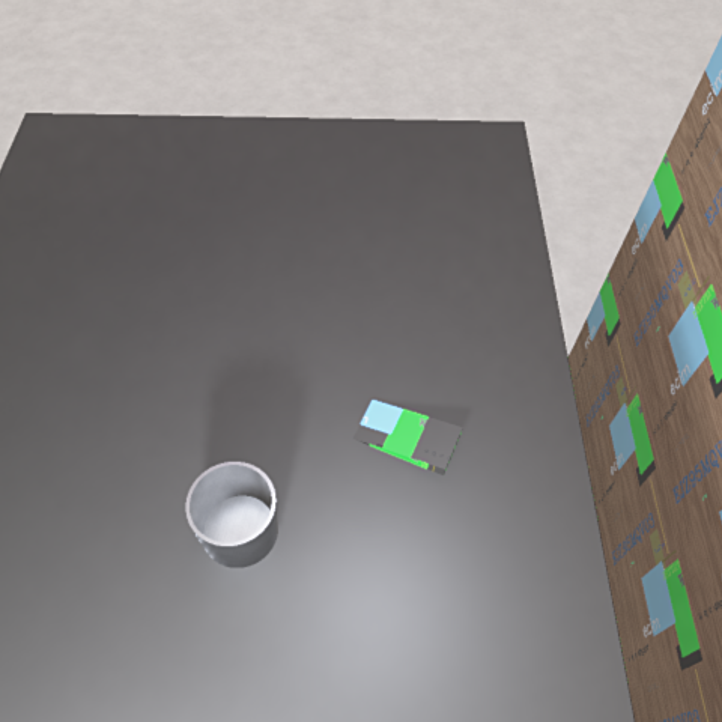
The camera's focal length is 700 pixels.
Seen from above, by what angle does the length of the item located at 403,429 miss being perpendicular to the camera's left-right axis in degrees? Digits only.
68

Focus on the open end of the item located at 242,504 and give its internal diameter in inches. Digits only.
3.5

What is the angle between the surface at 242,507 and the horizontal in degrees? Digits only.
0

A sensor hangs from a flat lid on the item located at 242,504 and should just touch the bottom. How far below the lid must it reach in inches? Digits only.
3.1

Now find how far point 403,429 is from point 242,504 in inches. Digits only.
8.8

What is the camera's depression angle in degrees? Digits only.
56

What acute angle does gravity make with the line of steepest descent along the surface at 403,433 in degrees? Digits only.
82

